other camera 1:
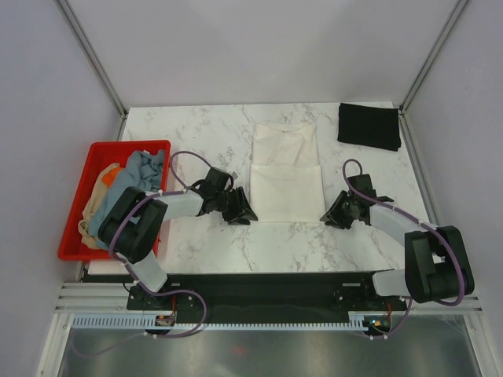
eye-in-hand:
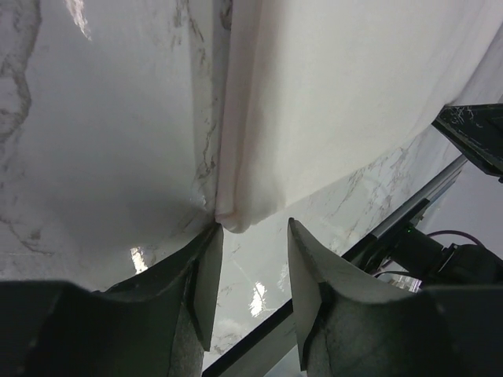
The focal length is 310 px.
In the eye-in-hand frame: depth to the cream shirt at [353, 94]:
6.3 inches
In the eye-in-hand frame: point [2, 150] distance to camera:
2.9 inches
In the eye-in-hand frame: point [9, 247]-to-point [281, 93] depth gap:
0.9 inches
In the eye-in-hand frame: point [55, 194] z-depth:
3.5 inches
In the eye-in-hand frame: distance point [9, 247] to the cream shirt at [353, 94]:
6.2 inches
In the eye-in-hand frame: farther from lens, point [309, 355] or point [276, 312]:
point [276, 312]
